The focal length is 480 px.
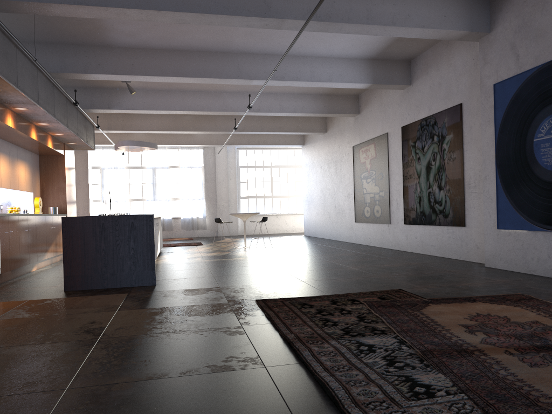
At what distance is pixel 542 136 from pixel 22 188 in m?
9.57

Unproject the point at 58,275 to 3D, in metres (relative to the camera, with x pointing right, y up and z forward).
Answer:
(-3.93, -0.96, 7.88)

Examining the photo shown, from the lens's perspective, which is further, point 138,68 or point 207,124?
point 207,124

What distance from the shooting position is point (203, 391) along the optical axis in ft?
8.27

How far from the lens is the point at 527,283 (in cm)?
563

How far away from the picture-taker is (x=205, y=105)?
11.7 m

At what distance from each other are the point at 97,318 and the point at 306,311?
76.6 inches

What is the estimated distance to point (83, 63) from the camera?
836 cm

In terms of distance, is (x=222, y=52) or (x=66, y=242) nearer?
(x=66, y=242)

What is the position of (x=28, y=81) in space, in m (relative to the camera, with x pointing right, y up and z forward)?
(-3.92, 2.00, 7.00)

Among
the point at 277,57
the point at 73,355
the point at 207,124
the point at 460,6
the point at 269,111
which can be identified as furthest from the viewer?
the point at 207,124

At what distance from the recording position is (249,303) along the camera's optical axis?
494 cm

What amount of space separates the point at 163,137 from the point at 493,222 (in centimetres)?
1290

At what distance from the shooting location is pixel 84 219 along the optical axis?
20.4ft

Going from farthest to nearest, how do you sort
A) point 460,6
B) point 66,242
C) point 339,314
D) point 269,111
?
point 269,111 → point 460,6 → point 66,242 → point 339,314

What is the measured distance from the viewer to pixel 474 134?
7.85 metres

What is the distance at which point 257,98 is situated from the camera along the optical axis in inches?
474

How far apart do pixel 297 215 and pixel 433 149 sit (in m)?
12.5

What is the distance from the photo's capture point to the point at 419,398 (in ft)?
7.52

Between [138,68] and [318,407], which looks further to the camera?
[138,68]

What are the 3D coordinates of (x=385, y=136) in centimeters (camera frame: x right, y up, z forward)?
(208, 189, 1117)

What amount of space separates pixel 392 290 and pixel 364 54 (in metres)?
5.65

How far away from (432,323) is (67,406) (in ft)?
8.40
